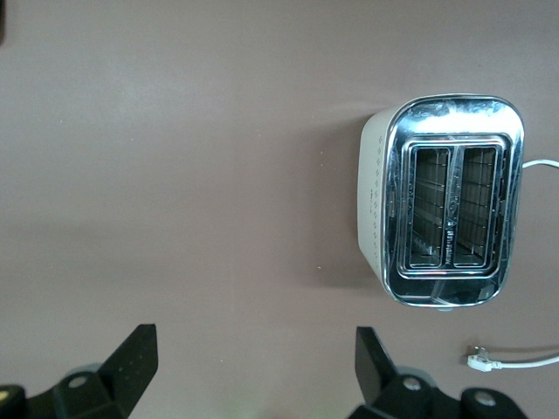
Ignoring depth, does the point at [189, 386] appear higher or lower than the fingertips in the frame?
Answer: lower
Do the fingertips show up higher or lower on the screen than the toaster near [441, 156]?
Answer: lower
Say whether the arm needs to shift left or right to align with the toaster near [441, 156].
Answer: right
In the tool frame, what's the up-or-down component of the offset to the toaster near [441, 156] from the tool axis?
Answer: 3.8 inches up
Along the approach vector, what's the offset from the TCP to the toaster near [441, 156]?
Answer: ~9.2 inches
